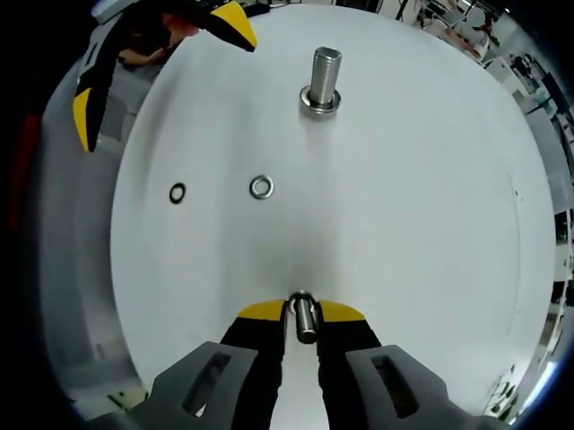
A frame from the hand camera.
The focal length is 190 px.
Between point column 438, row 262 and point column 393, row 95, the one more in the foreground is point column 438, row 262.
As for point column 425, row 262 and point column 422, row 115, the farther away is point column 422, row 115.
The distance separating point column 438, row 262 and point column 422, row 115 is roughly 164 millimeters.
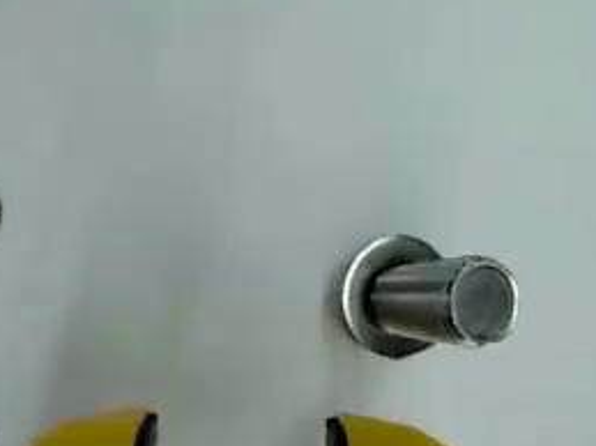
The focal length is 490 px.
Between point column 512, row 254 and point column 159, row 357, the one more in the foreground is point column 159, row 357.
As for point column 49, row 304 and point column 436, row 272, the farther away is point column 49, row 304.
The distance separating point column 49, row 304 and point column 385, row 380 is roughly 115 millimeters.
